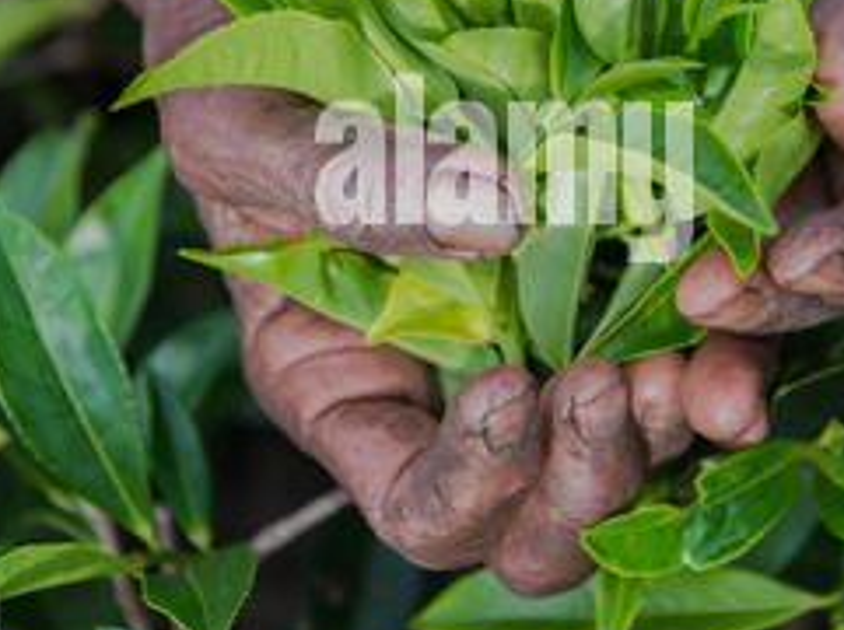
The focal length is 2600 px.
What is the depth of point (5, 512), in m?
0.630
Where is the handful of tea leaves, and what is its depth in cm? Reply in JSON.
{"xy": [530, 54], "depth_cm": 50.2}
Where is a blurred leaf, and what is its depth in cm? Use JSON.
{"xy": [653, 624], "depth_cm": 55.1}
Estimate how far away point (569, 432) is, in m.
0.493
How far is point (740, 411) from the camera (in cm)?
50.9
